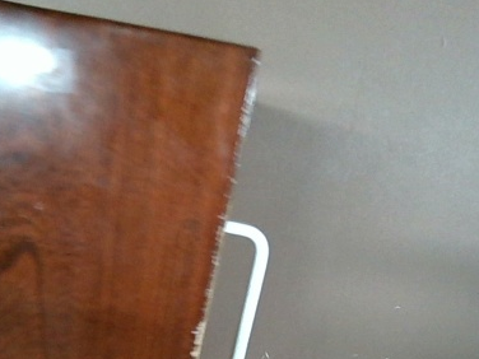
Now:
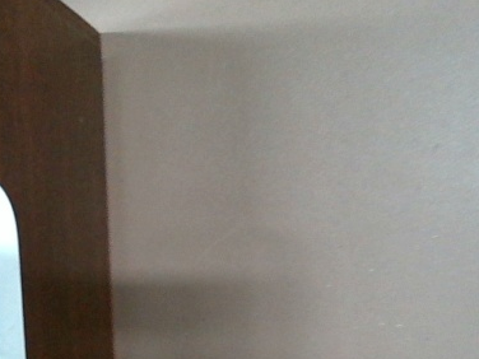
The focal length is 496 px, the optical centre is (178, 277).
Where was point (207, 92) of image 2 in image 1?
[281, 151]
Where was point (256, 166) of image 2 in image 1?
[297, 200]
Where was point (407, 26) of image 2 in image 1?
[390, 151]
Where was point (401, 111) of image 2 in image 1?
[376, 193]
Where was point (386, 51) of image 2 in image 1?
[377, 161]
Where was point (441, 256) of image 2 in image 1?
[373, 267]
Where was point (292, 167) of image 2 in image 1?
[316, 206]
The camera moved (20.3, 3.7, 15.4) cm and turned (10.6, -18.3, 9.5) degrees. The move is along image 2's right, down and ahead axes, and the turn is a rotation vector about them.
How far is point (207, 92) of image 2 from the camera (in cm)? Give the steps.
Match in image 1: (281, 151)
Lens distortion: small
Corrected for the turn = (281, 151) rotated by (-10.6, 18.3, -9.5) degrees = (439, 206)
Disparity in x = 439 - 207 = 232 px
Pixels from centre = 439 - 178 = 261 px
Depth = (focal length * move right - pixels from centre * move ahead) / disparity = (496 * 20.3 - 261 * 15.4) / 232 = (10068.8 - 4019.4) / 232 = 6049.4 / 232 = 26.1 cm
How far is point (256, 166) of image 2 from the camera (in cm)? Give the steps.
Match in image 1: (297, 200)
Lens distortion: small
Corrected for the turn = (297, 200) rotated by (-10.6, 18.3, -9.5) degrees = (472, 254)
Disparity in x = 472 - 256 = 216 px
Pixels from centre = 472 - 178 = 294 px
Depth = (focal length * move right - pixels from centre * move ahead) / disparity = (496 * 20.3 - 294 * 15.4) / 216 = (10068.8 - 4527.6) / 216 = 5541.2 / 216 = 25.7 cm
